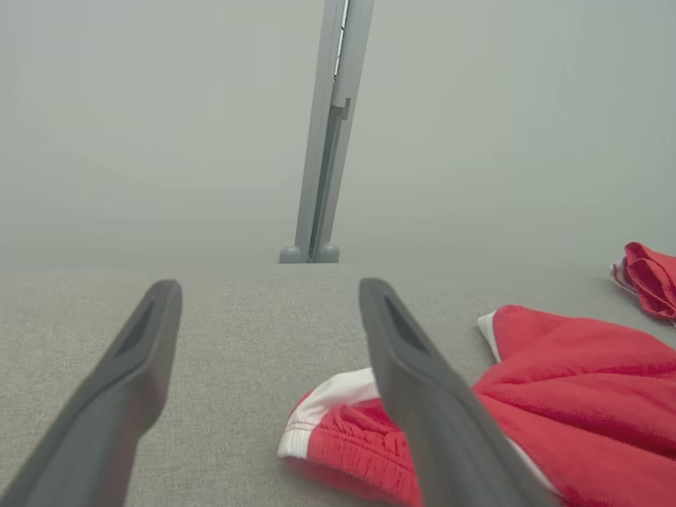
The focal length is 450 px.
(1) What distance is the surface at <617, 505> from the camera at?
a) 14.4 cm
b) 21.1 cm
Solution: b
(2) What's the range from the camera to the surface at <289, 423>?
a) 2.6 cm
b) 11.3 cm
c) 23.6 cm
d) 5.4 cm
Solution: c
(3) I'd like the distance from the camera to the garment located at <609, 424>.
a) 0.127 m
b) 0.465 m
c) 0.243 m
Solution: c
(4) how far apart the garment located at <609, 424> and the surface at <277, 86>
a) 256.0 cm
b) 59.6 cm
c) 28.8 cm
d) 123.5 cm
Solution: b
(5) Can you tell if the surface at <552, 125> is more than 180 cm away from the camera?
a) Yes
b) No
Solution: b
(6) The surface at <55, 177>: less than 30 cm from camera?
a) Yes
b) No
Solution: b
